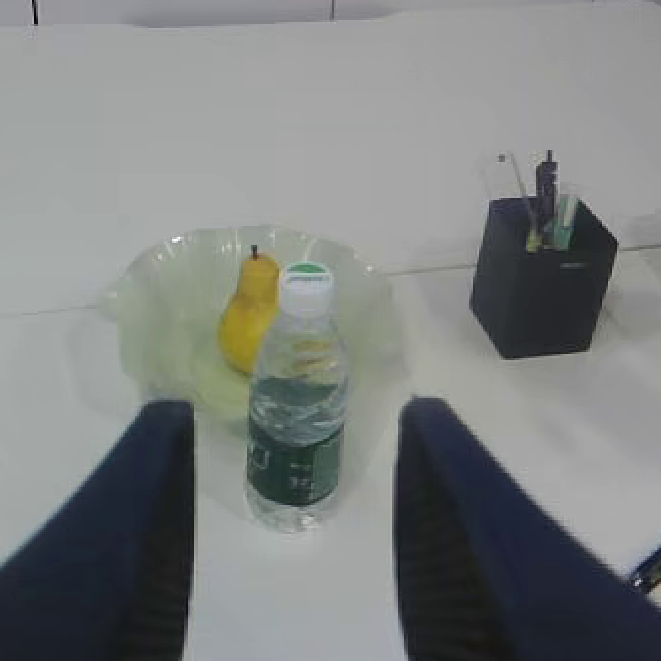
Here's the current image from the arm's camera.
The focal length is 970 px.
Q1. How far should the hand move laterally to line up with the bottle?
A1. 0.3 inches right

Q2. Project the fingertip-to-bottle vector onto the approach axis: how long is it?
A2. 14.9 inches

